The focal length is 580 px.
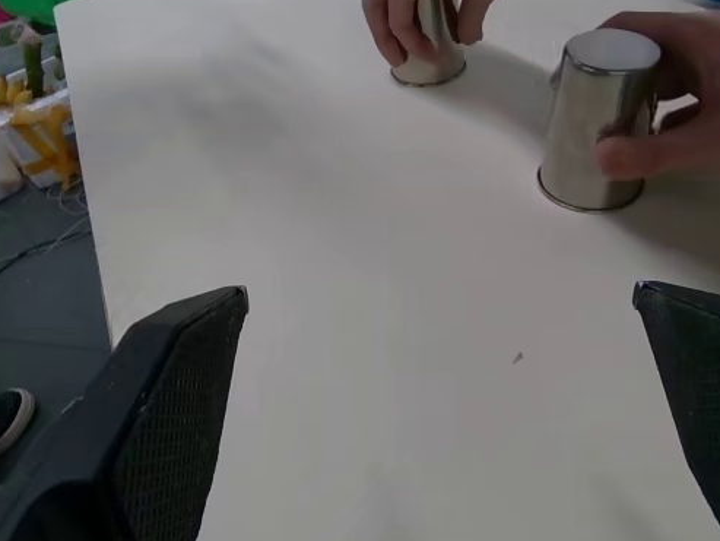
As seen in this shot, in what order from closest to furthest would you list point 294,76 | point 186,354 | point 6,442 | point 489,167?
point 186,354 < point 489,167 < point 294,76 < point 6,442

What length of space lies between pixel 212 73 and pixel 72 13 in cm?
26.5

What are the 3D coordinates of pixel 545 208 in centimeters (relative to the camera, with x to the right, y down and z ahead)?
(10.2, -3.4, 31.3)

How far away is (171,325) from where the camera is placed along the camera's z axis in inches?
3.12

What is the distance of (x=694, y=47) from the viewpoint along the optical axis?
0.832 feet

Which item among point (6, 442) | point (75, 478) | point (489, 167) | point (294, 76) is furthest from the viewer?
point (6, 442)

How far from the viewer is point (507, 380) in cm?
24.0

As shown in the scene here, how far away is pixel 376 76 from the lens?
17.08 inches

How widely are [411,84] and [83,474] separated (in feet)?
1.313

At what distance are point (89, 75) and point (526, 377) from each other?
1.509 ft

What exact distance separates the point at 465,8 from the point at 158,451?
1.209 ft

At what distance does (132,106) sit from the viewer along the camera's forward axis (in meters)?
0.456

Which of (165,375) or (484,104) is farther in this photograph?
(484,104)

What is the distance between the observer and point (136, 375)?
70mm

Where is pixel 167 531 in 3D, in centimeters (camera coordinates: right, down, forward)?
(-2.3, 3.1, 7.0)

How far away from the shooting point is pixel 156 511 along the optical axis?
67 millimetres

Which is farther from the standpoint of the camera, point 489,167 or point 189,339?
point 489,167

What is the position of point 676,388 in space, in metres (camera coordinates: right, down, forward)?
(0.050, 0.019, 0.089)

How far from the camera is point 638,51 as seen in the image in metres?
0.261

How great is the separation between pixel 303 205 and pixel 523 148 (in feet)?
0.460

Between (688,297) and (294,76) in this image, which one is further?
(294,76)

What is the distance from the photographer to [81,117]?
0.454 meters

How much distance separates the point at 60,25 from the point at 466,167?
1.621 feet
